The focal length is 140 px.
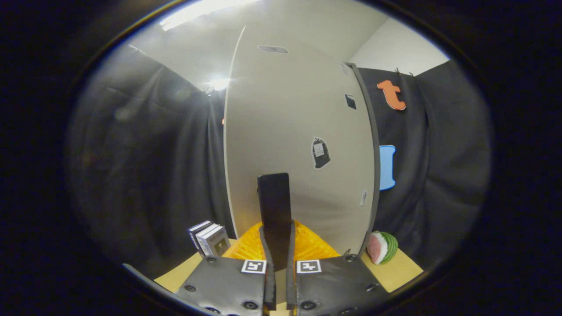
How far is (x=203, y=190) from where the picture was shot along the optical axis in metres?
0.889

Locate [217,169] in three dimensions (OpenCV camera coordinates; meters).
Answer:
(-0.467, 0.047, 0.934)

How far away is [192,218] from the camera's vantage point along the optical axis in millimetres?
740

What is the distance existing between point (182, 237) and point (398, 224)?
4.642ft

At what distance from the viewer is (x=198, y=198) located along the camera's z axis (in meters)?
0.835

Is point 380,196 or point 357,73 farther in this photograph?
point 380,196

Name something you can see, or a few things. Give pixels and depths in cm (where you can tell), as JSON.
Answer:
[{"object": "flat black handle", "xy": [274, 202]}, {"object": "toy watermelon slice", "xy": [383, 248], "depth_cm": 42.2}, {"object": "wooden tabletop", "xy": [397, 272]}]

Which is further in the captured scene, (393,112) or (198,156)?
(198,156)

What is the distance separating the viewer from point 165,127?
588 millimetres

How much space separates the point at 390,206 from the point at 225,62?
8.210 ft

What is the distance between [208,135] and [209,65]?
147.3 cm

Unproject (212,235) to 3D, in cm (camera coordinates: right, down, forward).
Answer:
(-31.3, 35.8, 49.1)

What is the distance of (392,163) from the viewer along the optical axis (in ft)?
2.158

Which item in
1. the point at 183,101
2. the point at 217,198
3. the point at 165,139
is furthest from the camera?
the point at 217,198

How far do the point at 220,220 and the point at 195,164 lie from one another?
1.683 ft

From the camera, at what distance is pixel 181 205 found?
0.684m

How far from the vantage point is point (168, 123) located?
60.8 cm

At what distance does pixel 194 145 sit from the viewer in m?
0.841
